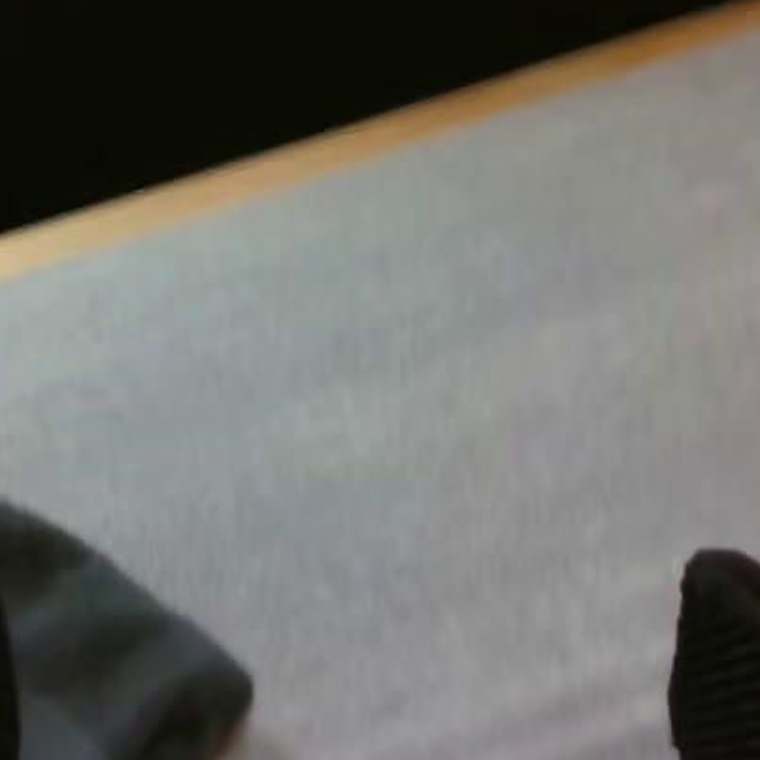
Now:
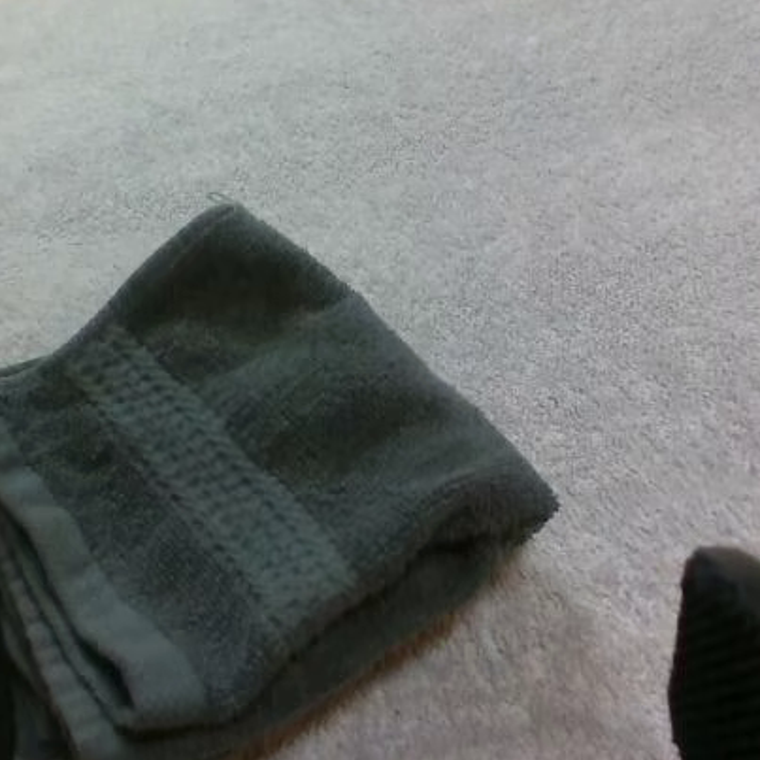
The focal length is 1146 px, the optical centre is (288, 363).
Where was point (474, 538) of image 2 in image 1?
[195, 720]
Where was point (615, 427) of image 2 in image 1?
[305, 622]
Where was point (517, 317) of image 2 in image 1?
[229, 552]
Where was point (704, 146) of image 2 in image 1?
[351, 408]
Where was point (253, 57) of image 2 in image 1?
[10, 375]
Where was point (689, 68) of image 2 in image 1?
[337, 353]
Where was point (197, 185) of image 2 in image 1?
out of view
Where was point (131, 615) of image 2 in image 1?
out of view
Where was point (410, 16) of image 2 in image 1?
[132, 331]
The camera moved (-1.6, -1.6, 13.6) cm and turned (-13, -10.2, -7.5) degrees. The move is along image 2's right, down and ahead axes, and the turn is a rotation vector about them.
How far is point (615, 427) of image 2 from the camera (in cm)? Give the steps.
Match in image 1: (305, 622)
Lens distortion: small
With the camera's turn undone = (305, 622) rotated by (13, 10.2, 7.5) degrees = (492, 373)
Disparity in x = 492 - 615 = -123 px
Pixels from centre = 492 - 288 = 204 px
Depth = (focal length · move right - pixels from centre · move ahead) / disparity = (1146 · (-1.6) - 204 · 13.6) / (-123) = (-1833.6 - 2774.4) / (-123) = -4608 / (-123) = 37.5 cm
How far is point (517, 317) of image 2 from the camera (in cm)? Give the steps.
Match in image 1: (229, 552)
Lens distortion: small
With the camera's turn undone = (229, 552) rotated by (13, 10.2, 7.5) degrees = (427, 295)
Disparity in x = 427 - 517 = -90 px
Pixels from centre = 427 - 288 = 139 px
Depth = (focal length · move right - pixels from centre · move ahead) / disparity = (1146 · (-1.6) - 139 · 13.6) / (-90) = (-1833.6 - 1890.4) / (-90) = -3724 / (-90) = 41.4 cm
